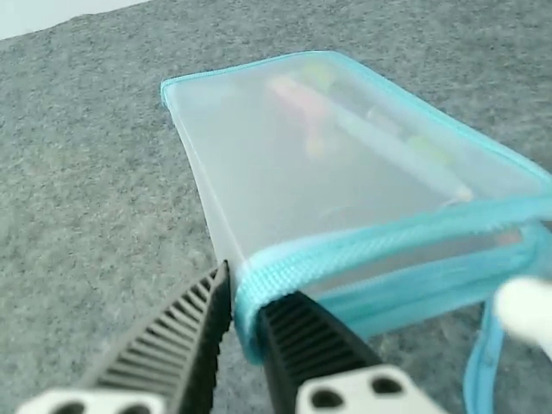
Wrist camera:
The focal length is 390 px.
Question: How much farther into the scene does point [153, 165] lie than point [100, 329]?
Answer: 0.054 meters

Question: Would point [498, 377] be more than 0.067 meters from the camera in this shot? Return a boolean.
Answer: true

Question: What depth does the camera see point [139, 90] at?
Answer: 0.287 meters

